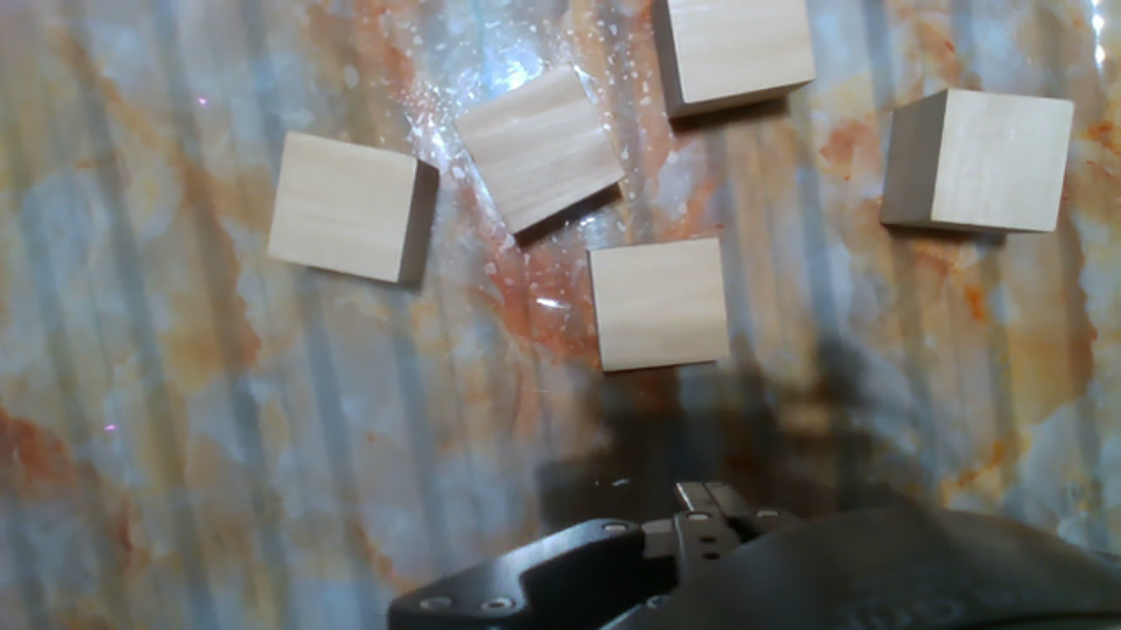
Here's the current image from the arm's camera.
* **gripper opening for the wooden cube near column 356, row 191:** 72 mm.
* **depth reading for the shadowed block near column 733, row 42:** 357 mm.
